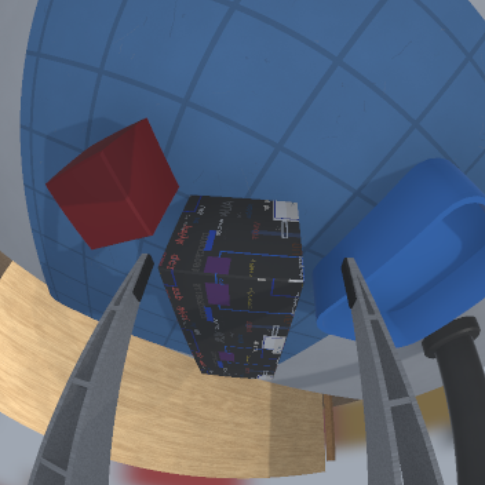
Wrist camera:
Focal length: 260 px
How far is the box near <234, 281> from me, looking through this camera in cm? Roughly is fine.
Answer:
approx. 11 centimetres
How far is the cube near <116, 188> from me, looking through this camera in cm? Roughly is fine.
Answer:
approx. 9 centimetres
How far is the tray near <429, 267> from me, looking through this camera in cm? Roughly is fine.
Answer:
approx. 19 centimetres
